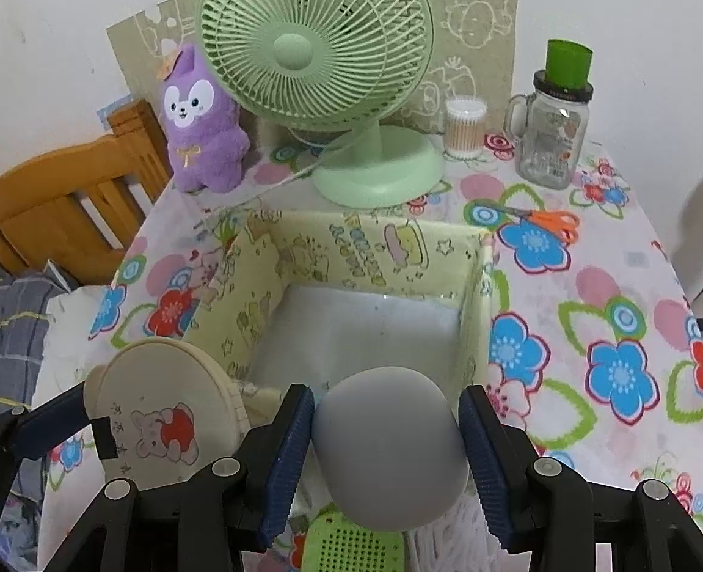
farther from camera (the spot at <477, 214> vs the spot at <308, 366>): The spot at <477, 214>
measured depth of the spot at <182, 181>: 50.9 centimetres
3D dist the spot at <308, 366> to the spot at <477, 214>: 25.5 centimetres
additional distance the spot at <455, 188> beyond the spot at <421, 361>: 14.1 centimetres
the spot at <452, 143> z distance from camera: 47.0 centimetres
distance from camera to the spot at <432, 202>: 43.3 centimetres
